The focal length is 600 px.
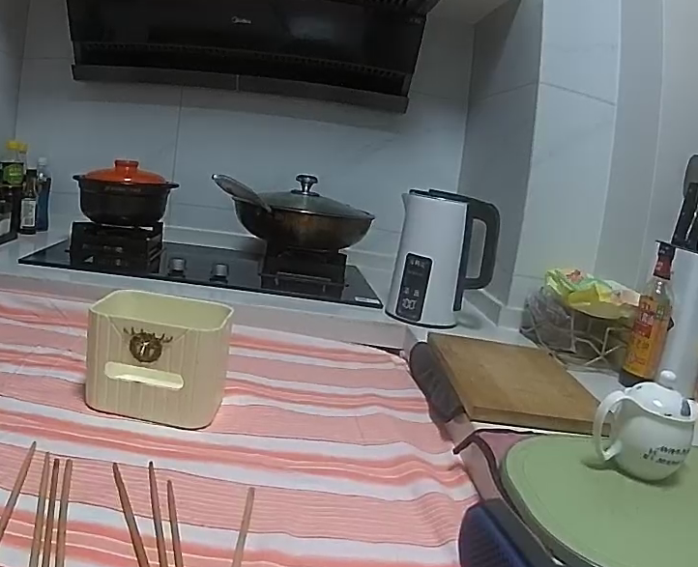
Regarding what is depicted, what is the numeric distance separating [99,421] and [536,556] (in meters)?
0.635

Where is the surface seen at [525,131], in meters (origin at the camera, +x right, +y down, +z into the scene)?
(0.383, -0.317, 1.194)

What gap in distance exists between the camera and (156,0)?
1.275 metres

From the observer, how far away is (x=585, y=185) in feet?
3.849

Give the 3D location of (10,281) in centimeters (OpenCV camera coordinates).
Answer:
(-63.1, -1.0, 98.5)

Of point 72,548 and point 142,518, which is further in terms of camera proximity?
point 142,518

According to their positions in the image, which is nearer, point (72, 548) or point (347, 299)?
point (72, 548)

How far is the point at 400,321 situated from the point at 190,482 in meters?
0.616

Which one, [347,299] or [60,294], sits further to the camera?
[347,299]

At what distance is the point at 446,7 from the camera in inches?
56.50

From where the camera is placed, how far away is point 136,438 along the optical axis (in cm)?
61.3

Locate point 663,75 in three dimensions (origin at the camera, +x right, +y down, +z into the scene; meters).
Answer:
(0.623, -0.394, 0.976)

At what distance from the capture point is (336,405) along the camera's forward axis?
80.6 cm

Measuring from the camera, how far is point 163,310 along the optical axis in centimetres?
75.7

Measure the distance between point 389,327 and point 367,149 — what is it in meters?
0.682

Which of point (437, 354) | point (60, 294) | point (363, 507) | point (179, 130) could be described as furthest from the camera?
point (179, 130)

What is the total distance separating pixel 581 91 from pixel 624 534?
3.103ft

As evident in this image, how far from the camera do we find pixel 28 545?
1.295 ft

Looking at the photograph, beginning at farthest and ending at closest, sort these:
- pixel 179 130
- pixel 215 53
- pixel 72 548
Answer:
pixel 179 130 → pixel 215 53 → pixel 72 548

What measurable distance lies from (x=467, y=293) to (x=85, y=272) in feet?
2.791

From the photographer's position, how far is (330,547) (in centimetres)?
49.2

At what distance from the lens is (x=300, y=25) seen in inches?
53.15

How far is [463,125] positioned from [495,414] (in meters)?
1.120
